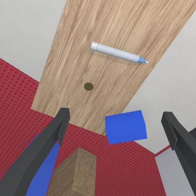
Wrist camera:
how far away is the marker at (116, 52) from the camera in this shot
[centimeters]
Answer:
34.5 cm.
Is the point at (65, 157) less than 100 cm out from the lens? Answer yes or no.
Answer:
No.
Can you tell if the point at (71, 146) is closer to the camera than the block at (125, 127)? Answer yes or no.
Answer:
No.
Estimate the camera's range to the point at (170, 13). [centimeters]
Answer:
31.7 cm.
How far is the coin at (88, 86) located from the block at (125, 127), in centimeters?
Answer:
13.7 cm.
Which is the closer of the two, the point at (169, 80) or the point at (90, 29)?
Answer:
The point at (90, 29).
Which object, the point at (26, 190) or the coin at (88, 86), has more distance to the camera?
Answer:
The coin at (88, 86).
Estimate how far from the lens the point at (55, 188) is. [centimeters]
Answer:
168.6 cm.
